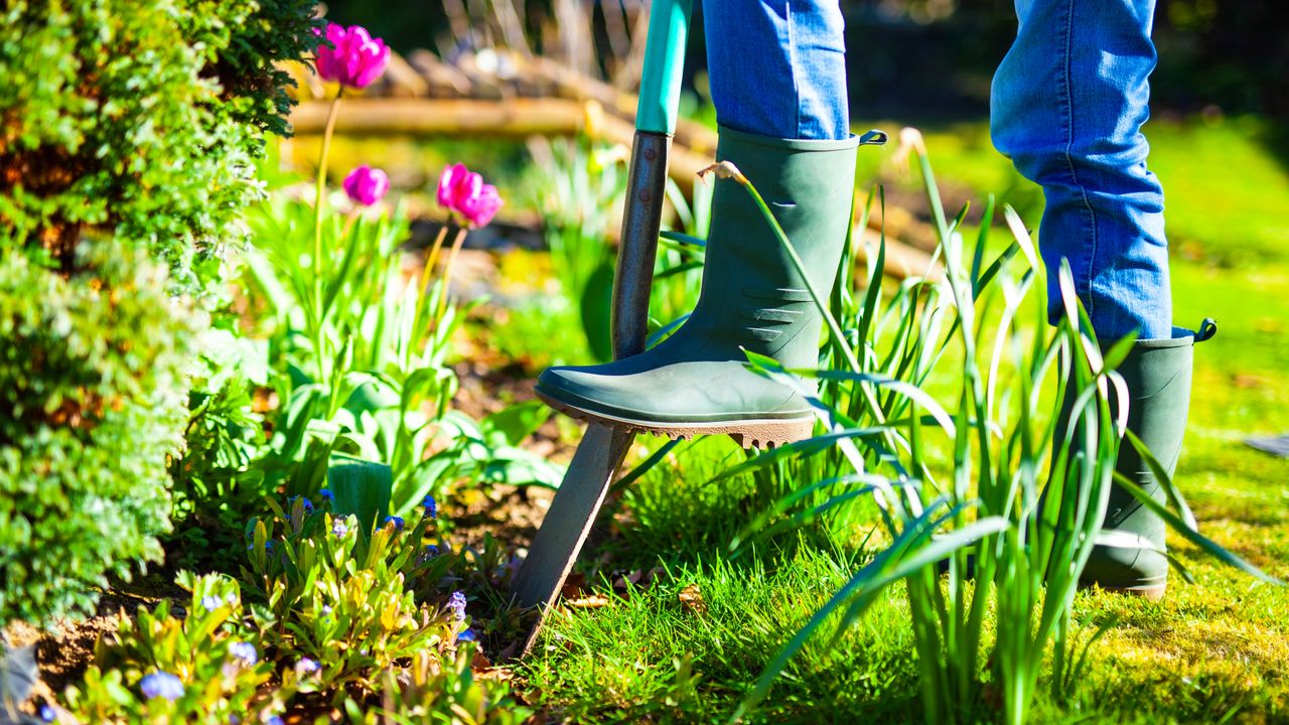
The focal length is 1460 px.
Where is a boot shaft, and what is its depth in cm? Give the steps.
Location: (759, 256)
Opposite edges: (741, 356), (804, 142)
Size in pixels = sqrt((804 - 741)**2 + (356 - 142)**2) = 223 px
Real size ~ 23.1 cm
Distance = focal length * real size / size in pixels = 1460 * 23.1 / 223 = 151.2 cm
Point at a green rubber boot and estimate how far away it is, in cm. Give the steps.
Location: (735, 307)
Opposite edges: (653, 431), (846, 140)
Size in pixels = sqrt((846 - 653)**2 + (431 - 140)**2) = 349 px
Real size ~ 36.1 cm
Distance = focal length * real size / size in pixels = 1460 * 36.1 / 349 = 151.0 cm
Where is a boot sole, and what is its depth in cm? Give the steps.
Location: (686, 431)
Opposite edges: (539, 398), (810, 436)
Size in pixels = sqrt((810 - 539)**2 + (436 - 398)**2) = 274 px
Real size ~ 28.4 cm
Distance = focal length * real size / size in pixels = 1460 * 28.4 / 274 = 151.3 cm
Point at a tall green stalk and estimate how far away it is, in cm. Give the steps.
Location: (317, 238)
Opposite edges: (317, 380), (340, 88)
Size in pixels = sqrt((340 - 317)**2 + (380 - 88)**2) = 293 px
Real size ~ 37.1 cm
Distance = focal length * real size / size in pixels = 1460 * 37.1 / 293 = 184.9 cm
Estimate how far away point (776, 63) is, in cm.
145.7
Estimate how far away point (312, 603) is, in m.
1.43
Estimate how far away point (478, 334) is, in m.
2.59
